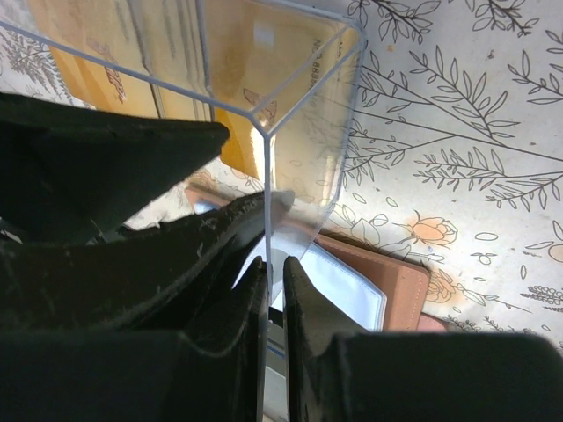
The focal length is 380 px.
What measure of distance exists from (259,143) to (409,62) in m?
0.08

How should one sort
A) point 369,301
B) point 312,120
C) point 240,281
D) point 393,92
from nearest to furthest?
point 240,281, point 393,92, point 312,120, point 369,301

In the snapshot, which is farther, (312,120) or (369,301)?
(369,301)

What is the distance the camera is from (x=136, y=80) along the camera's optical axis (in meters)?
0.19

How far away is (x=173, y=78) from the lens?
17.8 cm

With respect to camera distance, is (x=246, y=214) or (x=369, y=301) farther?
(x=369, y=301)

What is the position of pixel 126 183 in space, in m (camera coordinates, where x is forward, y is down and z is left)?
(0.126, -0.009, 0.052)

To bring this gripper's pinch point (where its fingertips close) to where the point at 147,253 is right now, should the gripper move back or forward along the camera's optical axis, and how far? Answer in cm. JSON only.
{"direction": "back", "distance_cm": 7.0}

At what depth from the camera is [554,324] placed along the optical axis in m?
0.16

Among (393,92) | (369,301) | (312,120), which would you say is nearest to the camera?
(393,92)

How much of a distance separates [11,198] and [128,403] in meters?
0.09

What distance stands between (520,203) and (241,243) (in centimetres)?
9.9

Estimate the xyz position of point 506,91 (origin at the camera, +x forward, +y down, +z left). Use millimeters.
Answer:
(113, -35, -67)

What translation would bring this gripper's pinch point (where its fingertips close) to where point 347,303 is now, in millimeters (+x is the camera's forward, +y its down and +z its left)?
(63, 32, -39)

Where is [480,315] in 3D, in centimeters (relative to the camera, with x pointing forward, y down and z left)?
(18.5, 5.1, -9.8)

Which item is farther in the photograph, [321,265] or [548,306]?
[321,265]

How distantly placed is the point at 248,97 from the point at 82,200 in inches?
3.14

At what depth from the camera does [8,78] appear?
297 millimetres

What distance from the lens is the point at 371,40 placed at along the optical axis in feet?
0.41

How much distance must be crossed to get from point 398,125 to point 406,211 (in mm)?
43

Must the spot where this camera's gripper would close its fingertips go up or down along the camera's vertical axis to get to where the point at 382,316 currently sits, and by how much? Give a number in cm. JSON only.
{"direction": "down", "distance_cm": 3.4}

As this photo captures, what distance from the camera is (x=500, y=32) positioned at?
0.342 ft

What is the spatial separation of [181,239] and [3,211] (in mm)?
54

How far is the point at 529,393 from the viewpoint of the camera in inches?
1.19

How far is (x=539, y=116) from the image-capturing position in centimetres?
11.3

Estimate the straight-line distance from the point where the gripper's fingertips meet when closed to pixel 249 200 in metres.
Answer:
0.04

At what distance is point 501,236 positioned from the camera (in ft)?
0.49
